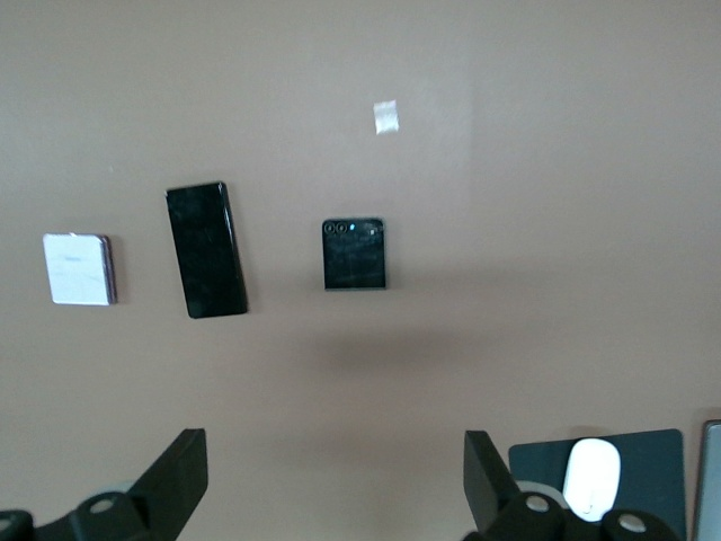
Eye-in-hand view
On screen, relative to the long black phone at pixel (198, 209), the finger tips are lower.
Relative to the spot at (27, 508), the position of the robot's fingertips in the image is higher.
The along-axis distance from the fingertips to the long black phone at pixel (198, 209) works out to 352mm.
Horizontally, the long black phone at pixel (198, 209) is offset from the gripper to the left.
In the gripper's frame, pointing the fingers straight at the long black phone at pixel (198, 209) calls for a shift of 182mm left and 109mm up.
